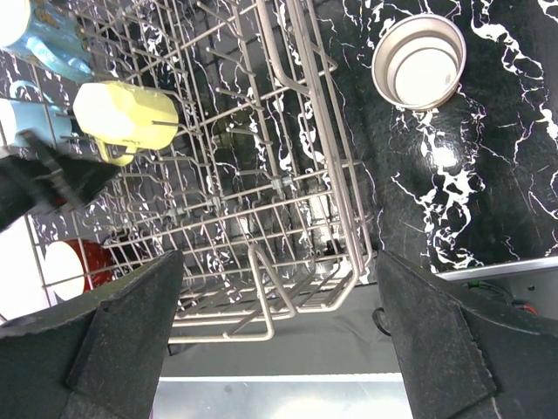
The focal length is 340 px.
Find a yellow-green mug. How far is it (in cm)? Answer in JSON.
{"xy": [132, 117], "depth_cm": 40.1}
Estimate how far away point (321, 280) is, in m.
0.458
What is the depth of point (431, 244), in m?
0.393
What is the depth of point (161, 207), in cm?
58.3
